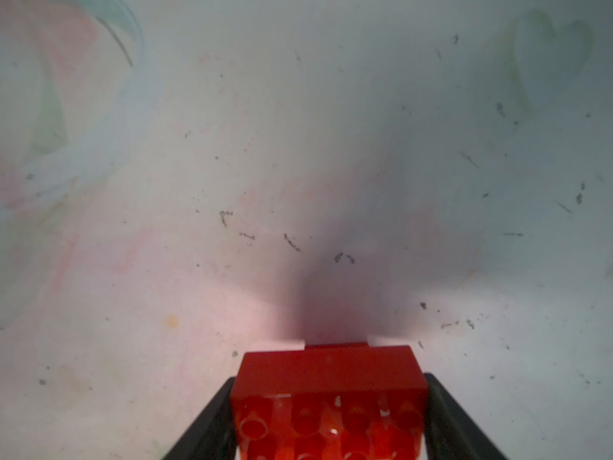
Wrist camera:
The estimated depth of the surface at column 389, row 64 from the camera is 0.104 metres.
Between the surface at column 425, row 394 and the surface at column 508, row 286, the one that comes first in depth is the surface at column 425, row 394.
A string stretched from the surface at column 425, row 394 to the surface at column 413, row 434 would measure 0.012 metres.
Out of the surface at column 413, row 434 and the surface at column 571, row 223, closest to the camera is the surface at column 413, row 434.
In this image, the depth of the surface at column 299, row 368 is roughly 0.089 metres.
